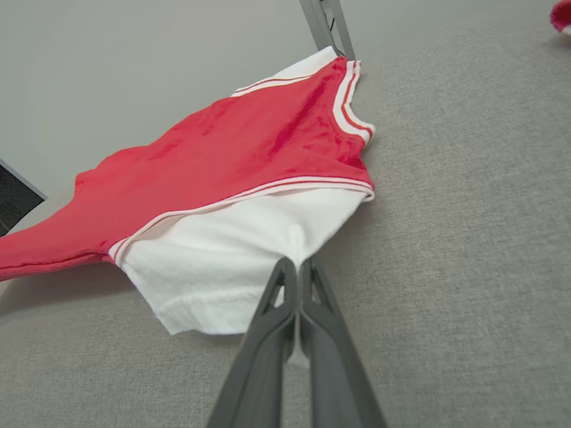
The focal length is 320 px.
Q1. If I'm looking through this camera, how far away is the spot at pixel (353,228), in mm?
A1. Roughly 189 mm

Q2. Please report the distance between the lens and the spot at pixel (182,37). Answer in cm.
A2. Roughly 68.9 cm

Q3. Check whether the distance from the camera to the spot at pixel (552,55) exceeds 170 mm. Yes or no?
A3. Yes

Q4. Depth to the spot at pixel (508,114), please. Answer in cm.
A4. Roughly 19.9 cm

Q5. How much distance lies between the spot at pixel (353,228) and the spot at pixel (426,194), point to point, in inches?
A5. Roughly 1.8 in

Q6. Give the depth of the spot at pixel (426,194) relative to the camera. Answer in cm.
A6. Roughly 18.3 cm

